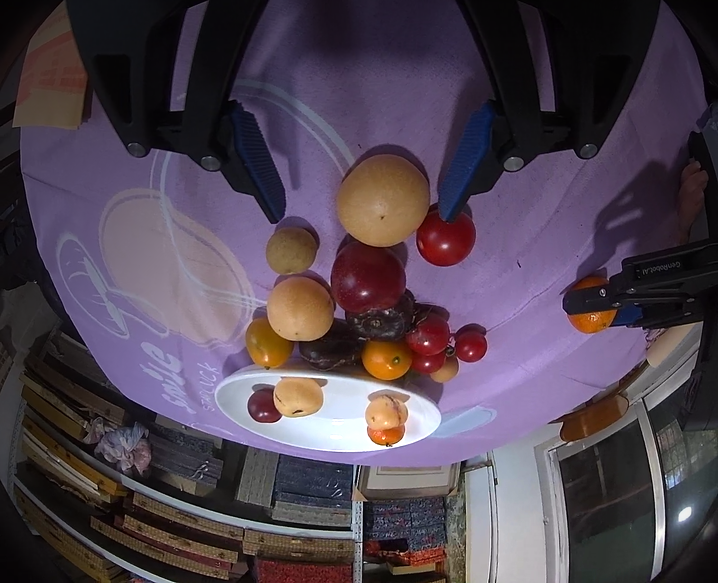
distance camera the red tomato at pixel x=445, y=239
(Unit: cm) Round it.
13

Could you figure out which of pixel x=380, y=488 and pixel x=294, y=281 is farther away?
pixel x=380, y=488

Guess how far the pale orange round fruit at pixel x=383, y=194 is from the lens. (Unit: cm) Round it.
11

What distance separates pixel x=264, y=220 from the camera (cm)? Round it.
15

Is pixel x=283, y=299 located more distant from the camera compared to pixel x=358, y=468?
No

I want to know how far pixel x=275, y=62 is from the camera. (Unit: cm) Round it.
9

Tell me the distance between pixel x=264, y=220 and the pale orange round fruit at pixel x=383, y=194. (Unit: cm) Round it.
8

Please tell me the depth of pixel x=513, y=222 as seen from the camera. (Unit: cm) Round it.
15

